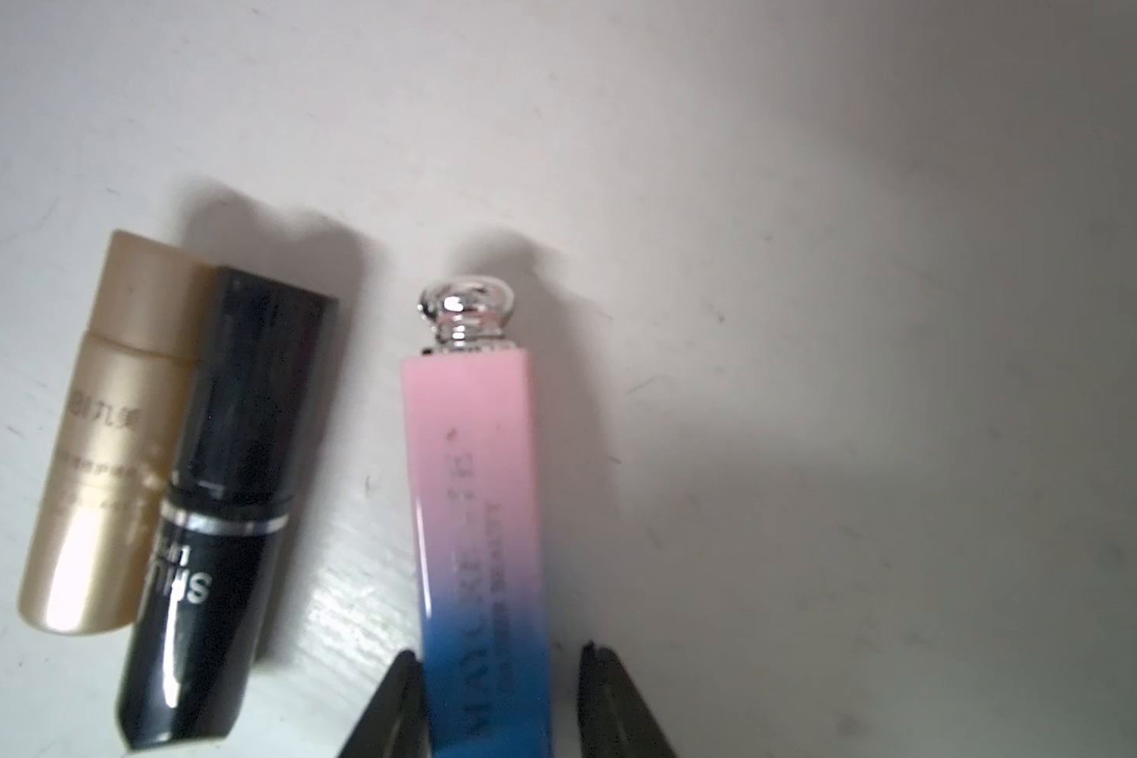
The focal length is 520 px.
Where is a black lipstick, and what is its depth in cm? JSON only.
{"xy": [223, 517], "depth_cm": 8.5}
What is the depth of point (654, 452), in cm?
9.4
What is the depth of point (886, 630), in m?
0.091
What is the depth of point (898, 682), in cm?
9.1
